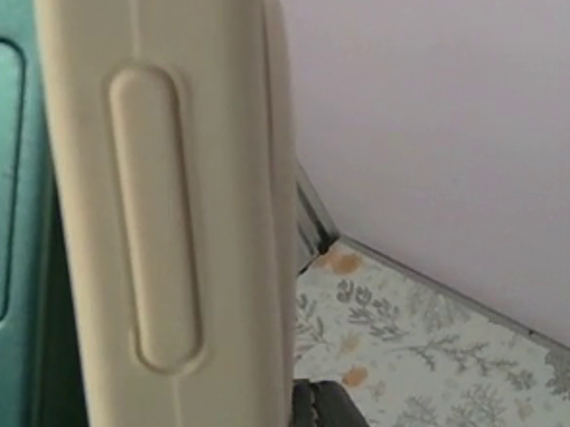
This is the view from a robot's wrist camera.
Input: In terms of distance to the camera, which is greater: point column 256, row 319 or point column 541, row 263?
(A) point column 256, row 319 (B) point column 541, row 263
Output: B
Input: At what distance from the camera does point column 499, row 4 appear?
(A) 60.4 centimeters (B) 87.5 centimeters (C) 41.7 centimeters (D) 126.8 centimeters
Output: C
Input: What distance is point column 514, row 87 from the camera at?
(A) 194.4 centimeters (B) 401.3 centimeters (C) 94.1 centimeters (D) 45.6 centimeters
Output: D
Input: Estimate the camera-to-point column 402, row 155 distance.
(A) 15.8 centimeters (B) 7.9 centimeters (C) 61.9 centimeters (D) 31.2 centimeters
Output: C
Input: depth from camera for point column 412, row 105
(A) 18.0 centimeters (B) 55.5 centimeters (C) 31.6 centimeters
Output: B
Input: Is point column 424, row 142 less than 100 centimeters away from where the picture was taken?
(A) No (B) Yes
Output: B
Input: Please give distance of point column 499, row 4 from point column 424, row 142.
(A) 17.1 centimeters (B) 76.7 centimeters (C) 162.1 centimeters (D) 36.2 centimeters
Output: A
